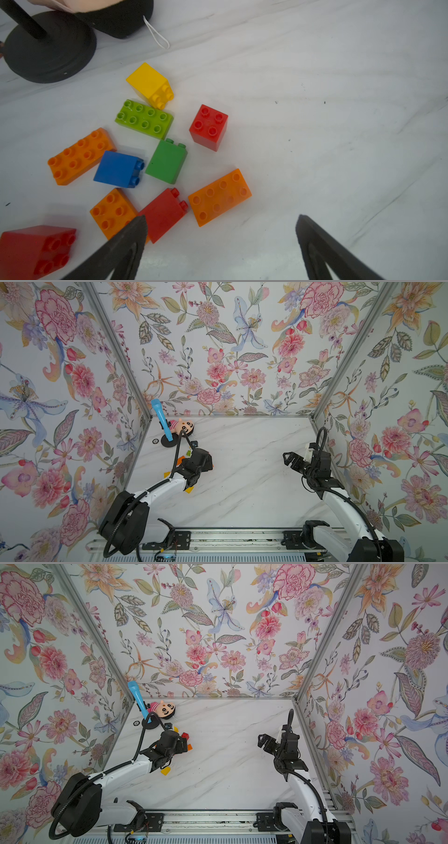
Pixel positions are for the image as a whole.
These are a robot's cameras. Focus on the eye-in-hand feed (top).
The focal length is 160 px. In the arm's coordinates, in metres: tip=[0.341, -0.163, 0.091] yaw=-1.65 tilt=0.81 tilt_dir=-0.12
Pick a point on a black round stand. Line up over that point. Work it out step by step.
Black round stand: at (48, 46)
Spot straight below the gripper: (218, 214)
Offset right in the image: about -0.229 m
Offset up in the image: about 0.192 m
Image right, in the arm's axes = (cos(yaw), sin(yaw)) = (cos(-1.65), sin(-1.65)) = (-0.079, -0.997)
Image up, in the arm's axes = (-sin(yaw), cos(yaw)) = (0.997, -0.079)
Move = offset right * image right + offset up * image up = -0.229 * (-0.079, -0.997) + 0.192 * (0.997, -0.079) = (0.210, 0.213) m
New position = tip + move = (0.341, -0.163) + (0.210, 0.213) = (0.551, 0.050) m
Length of the move = sqrt(0.210^2 + 0.213^2) = 0.299 m
Lined up before moving (within 0.02 m)? 0.299 >= 0.02, so no
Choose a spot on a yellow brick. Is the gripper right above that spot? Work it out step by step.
Yellow brick: at (150, 84)
Spot straight below the gripper: (218, 214)
Offset right in the image: about -0.080 m
Offset up in the image: about 0.129 m
Image right, in the arm's axes = (cos(yaw), sin(yaw)) = (cos(-1.65), sin(-1.65)) = (-0.079, -0.997)
Image up, in the arm's axes = (-sin(yaw), cos(yaw)) = (0.997, -0.079)
Move = offset right * image right + offset up * image up = -0.080 * (-0.079, -0.997) + 0.129 * (0.997, -0.079) = (0.135, 0.070) m
New position = tip + move = (0.341, -0.163) + (0.135, 0.070) = (0.476, -0.093) m
Length of the move = sqrt(0.135^2 + 0.070^2) = 0.152 m
Lined up (within 0.02 m)? 0.152 >= 0.02, so no
